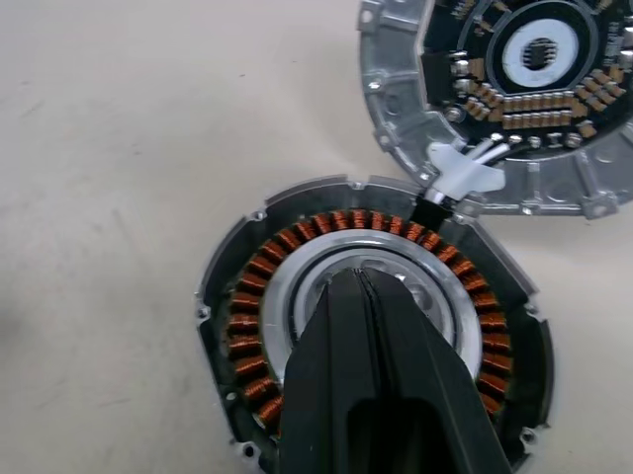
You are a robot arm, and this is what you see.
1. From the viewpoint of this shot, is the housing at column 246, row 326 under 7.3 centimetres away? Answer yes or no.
no
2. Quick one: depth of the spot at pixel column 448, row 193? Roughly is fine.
12 centimetres
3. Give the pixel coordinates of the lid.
column 535, row 110
